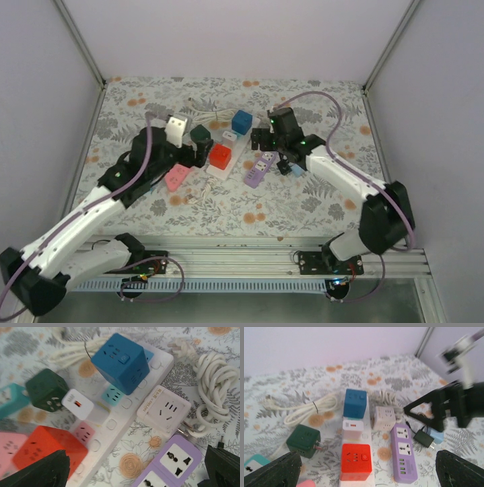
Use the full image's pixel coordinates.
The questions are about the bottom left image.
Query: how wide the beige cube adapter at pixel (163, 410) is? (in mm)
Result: about 58 millimetres
